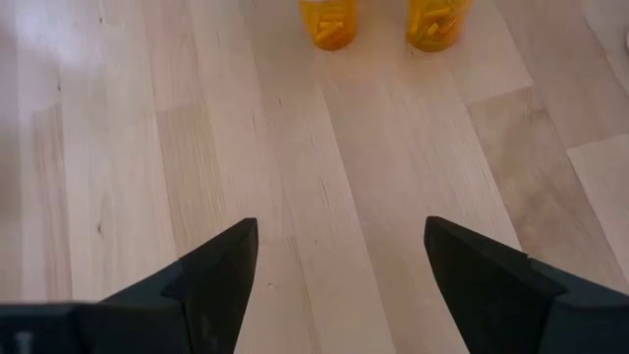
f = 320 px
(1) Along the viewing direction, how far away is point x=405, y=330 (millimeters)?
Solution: That's 197 mm.
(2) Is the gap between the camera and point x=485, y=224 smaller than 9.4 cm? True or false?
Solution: False.
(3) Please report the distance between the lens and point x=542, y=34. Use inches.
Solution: It's about 8.6 in away.
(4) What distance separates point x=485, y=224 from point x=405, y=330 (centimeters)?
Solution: roughly 8.3 cm
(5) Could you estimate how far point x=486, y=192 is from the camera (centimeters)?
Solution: It's roughly 20.5 cm from the lens.
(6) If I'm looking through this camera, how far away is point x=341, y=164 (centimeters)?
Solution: Somewhere near 22.7 cm.
